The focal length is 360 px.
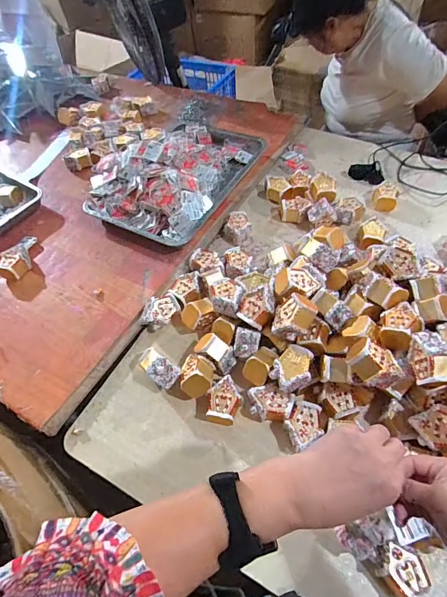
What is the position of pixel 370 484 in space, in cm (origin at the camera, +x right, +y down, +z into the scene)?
(12.9, 16.3, 31.4)

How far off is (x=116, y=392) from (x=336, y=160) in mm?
919

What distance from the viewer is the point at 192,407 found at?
69.6 centimetres

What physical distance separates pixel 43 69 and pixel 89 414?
4.270ft

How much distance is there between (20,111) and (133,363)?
1128 mm

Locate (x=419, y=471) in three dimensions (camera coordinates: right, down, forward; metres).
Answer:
(0.210, 0.186, 0.385)

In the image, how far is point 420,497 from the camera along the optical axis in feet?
1.173

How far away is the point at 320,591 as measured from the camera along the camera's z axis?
1.751 feet

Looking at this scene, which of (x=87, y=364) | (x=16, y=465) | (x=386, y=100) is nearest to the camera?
(x=16, y=465)

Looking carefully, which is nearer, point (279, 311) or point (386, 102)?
point (279, 311)

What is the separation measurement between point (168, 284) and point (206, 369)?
238 millimetres

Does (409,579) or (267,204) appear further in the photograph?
(267,204)

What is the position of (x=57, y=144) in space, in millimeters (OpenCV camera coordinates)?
(-570, -527, 1230)

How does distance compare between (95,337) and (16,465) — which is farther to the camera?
(95,337)

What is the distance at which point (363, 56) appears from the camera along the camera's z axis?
1060 millimetres

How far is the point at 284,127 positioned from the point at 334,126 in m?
0.247

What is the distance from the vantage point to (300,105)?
7.353 ft

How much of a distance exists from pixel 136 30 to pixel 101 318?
1109 mm

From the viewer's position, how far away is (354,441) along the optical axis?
0.336 metres

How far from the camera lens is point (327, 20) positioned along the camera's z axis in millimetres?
1003

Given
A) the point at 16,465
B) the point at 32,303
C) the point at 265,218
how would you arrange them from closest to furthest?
the point at 16,465 → the point at 32,303 → the point at 265,218

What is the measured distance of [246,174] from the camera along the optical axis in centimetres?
102.2

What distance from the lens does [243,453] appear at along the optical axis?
644mm
